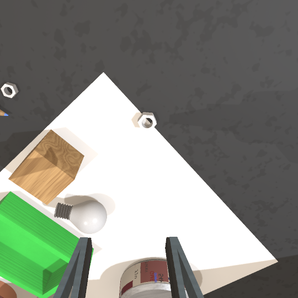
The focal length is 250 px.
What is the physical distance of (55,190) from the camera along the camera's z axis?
18.5cm

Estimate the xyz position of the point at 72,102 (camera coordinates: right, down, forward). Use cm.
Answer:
(-6.0, -3.6, 18.9)

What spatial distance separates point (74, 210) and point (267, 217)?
0.187m

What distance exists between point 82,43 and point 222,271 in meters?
0.280

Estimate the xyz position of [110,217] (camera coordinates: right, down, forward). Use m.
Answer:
(-0.040, 0.069, 0.247)

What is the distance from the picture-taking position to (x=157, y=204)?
0.240 metres

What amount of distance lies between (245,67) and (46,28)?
142 mm

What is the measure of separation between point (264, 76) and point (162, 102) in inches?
2.98

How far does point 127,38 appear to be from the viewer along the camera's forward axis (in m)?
0.168

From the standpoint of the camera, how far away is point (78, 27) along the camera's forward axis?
0.538 feet

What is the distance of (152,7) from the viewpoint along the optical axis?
6.29 inches

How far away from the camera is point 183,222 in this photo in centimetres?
25.2

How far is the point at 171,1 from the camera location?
0.159m

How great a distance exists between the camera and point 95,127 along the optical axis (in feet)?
0.654

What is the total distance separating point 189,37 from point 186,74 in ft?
0.082

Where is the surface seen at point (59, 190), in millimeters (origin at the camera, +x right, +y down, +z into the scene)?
(-69, 32, 185)

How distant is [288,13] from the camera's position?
164 millimetres
